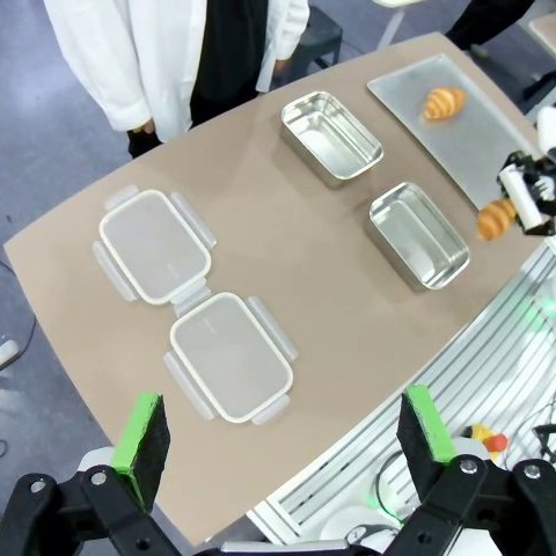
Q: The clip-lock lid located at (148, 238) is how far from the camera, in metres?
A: Approx. 0.67 m.
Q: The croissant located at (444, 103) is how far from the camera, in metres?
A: Approx. 0.83 m.
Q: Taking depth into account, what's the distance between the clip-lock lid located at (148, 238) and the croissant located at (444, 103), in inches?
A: Approx. 27 in.
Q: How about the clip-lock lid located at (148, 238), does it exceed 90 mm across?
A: Yes.
